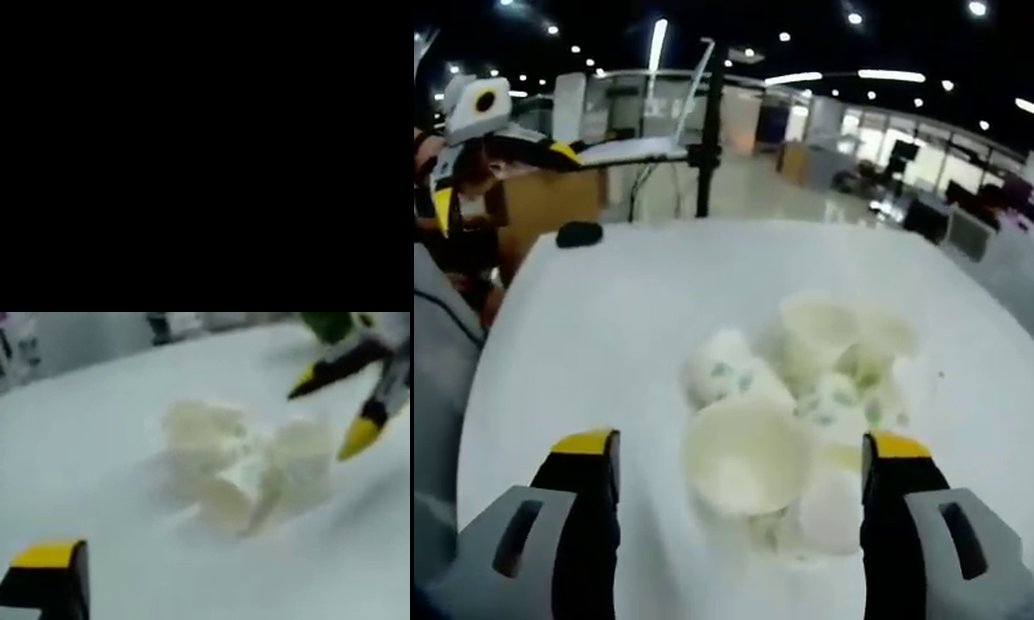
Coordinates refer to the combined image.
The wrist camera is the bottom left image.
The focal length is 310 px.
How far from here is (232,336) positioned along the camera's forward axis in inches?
47.90

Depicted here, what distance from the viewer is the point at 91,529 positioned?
38.8 cm

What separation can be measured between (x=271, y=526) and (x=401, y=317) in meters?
0.270

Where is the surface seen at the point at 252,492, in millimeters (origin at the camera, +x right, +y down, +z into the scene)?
(51, 29, 337)

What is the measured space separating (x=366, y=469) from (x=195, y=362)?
0.673 meters

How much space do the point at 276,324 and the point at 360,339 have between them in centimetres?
122.9

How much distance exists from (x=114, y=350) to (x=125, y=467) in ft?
2.571

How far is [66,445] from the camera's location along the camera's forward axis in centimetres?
57.9

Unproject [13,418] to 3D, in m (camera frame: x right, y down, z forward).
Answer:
(-0.521, -0.100, 0.731)

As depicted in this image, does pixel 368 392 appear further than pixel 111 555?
Yes

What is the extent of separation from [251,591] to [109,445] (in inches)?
15.05

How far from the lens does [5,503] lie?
440mm

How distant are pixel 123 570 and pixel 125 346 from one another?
3.310ft

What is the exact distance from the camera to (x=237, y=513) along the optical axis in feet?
1.183

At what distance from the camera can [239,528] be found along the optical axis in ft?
1.209

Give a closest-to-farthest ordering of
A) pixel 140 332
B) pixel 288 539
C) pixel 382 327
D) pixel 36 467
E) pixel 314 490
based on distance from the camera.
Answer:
pixel 382 327 → pixel 288 539 → pixel 314 490 → pixel 36 467 → pixel 140 332

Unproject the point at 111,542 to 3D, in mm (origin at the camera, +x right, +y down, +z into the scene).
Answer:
(-116, 96, 368)

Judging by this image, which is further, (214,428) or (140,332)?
(140,332)

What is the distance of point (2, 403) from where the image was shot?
33.35 inches

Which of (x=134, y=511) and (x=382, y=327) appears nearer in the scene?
(x=382, y=327)

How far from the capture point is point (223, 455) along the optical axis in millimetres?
400

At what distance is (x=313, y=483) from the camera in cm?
40.1

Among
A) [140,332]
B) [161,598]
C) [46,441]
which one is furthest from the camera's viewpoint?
[140,332]
